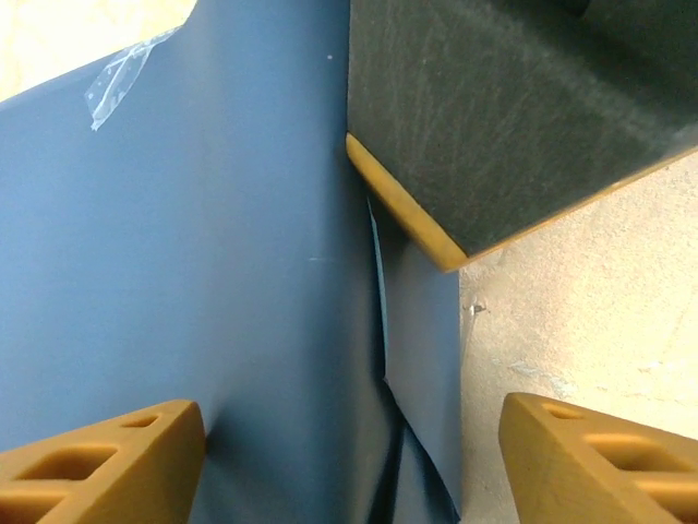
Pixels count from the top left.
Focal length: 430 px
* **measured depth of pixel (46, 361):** 12.5 cm
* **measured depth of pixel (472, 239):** 7.1 cm
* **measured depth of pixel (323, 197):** 9.6 cm
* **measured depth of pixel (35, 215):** 14.2 cm
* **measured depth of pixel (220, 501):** 9.9 cm
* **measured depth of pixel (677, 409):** 11.4 cm
